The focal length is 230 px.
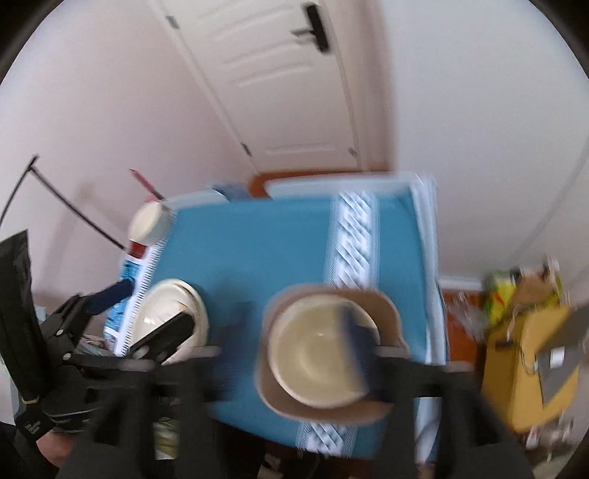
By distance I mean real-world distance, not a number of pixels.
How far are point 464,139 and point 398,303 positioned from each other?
1.165ft

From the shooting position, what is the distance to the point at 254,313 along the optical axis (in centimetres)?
31.9

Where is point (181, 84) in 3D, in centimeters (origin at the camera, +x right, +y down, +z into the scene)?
(-62.3, -90.2, 90.5)

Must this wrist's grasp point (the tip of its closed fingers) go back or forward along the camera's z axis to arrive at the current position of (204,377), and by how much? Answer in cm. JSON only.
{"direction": "back", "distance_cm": 6.6}

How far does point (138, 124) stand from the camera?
2.450 ft

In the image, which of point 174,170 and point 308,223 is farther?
point 174,170

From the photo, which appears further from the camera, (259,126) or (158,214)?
(259,126)

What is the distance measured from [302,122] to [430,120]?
109.4 centimetres

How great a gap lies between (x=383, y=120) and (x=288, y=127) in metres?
0.60

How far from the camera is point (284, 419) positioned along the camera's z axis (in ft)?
0.76

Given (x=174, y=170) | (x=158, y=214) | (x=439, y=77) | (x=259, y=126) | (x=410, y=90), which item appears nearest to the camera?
(x=439, y=77)

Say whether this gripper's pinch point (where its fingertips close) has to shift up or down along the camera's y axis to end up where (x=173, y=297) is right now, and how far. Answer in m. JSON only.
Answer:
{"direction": "down", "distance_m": 0.049}

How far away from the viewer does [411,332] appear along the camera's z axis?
0.24 metres

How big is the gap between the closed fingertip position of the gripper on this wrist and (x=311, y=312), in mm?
105

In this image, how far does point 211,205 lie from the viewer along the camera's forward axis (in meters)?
0.46

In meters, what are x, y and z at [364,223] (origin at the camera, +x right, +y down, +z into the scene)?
(0.107, -0.037, 0.331)

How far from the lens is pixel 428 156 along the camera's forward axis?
39.2 centimetres

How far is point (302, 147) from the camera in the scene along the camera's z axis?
4.693 feet

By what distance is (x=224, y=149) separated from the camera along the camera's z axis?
137.0 cm

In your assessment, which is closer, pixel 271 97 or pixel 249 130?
pixel 271 97

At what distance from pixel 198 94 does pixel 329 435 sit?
1.55m

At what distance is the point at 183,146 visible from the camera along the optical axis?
1.04 meters

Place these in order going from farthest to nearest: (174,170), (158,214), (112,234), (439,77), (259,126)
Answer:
(259,126), (174,170), (112,234), (158,214), (439,77)

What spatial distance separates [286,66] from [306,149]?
0.60m

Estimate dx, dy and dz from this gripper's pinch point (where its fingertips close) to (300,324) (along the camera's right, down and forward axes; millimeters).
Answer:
(7, 43, 98)

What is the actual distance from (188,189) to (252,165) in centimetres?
67.7

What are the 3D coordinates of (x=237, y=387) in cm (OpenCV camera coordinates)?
(-7.8, 19.7, 27.0)
